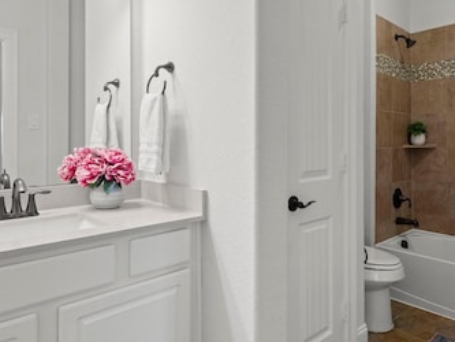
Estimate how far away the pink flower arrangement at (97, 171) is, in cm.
162.9
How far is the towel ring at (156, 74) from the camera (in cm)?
168.0
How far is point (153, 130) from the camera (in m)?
1.623
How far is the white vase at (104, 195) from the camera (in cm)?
163.1
